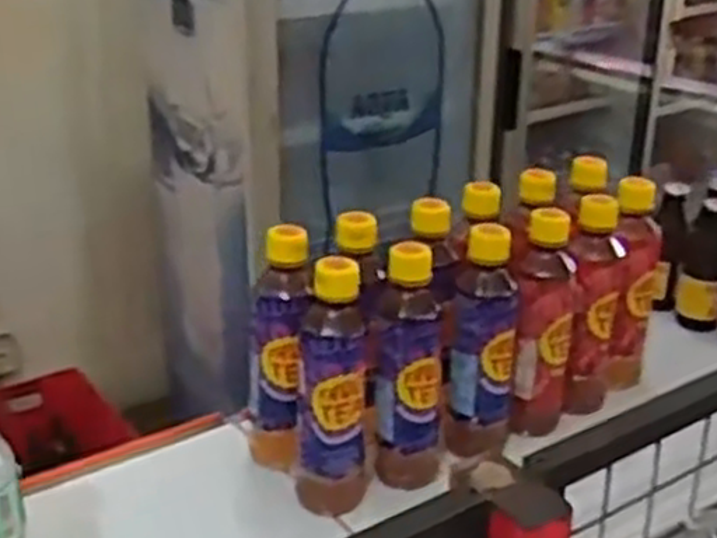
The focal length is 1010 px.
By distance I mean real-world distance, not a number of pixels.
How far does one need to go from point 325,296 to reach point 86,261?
2.023 meters

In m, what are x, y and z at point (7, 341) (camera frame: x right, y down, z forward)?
(-0.893, 0.184, 2.569)

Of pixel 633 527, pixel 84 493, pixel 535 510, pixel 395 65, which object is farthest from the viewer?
pixel 395 65

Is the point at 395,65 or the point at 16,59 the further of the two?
the point at 16,59

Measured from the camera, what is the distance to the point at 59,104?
2.489 meters

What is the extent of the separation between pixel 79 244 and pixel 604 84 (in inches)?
54.72

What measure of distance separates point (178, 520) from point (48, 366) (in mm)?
2014

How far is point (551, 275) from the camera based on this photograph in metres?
0.833

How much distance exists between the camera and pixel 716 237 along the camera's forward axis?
40.30 inches

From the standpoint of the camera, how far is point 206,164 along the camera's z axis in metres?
1.991

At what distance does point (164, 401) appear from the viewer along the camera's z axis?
2668 millimetres

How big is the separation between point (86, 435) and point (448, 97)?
114.1cm

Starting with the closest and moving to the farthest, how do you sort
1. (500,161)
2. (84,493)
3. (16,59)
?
(84,493) → (500,161) → (16,59)

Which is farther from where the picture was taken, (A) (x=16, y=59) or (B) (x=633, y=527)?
(A) (x=16, y=59)

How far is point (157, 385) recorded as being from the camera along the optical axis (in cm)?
266.5

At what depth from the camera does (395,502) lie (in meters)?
0.789

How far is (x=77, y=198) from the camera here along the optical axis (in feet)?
8.443

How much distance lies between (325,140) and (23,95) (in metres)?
0.979

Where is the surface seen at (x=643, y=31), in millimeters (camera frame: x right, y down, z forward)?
(658, -548, 2318)

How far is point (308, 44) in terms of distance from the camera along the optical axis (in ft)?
5.897

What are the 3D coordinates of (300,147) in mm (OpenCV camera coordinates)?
(-107, -223, 1856)

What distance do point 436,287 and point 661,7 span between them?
67.56 inches

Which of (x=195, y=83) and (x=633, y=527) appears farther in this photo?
(x=195, y=83)
